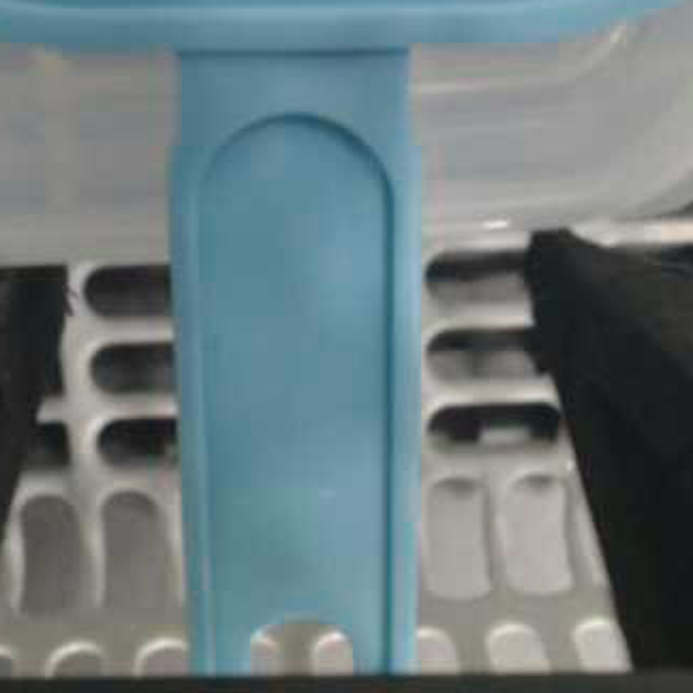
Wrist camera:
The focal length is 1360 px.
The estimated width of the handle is 25mm.
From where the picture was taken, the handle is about 143mm away.
